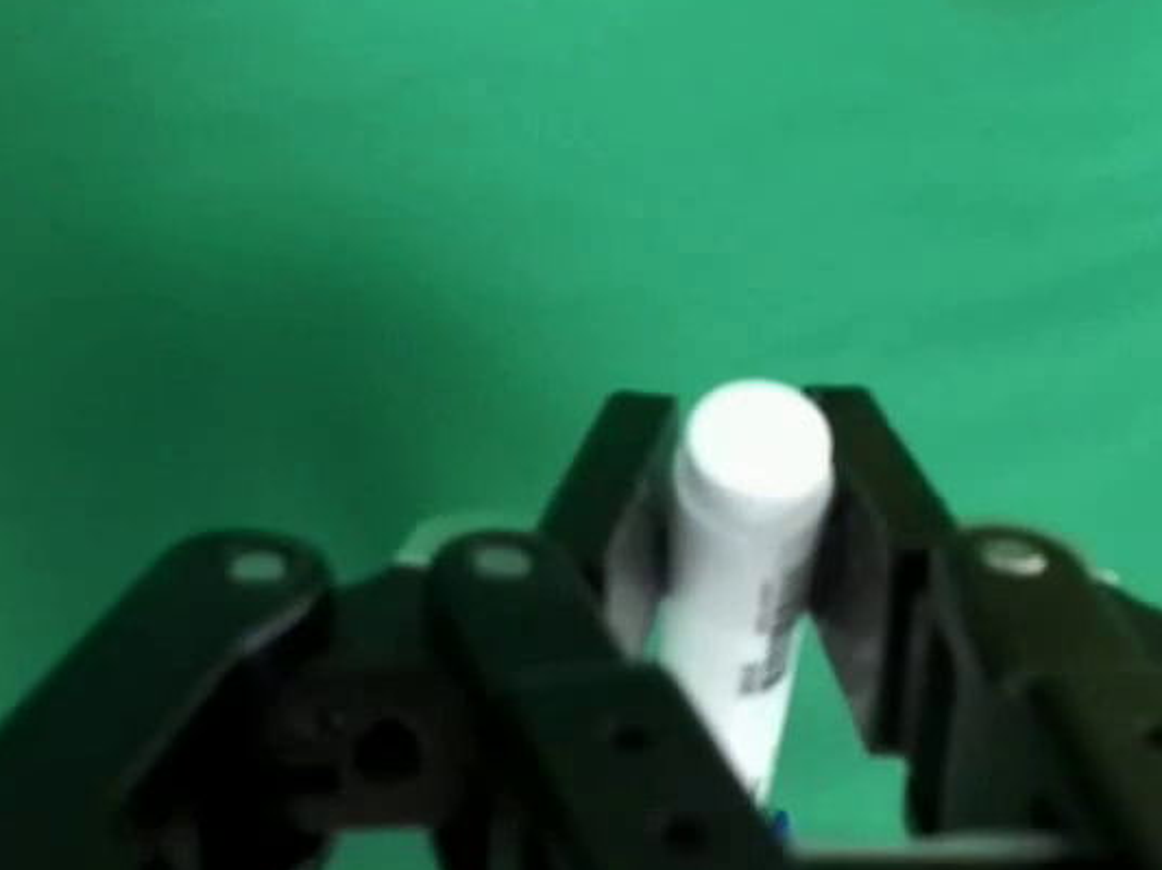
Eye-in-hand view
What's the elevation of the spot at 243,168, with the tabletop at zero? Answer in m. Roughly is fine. 0.00 m.
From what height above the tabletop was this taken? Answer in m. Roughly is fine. 0.25 m.
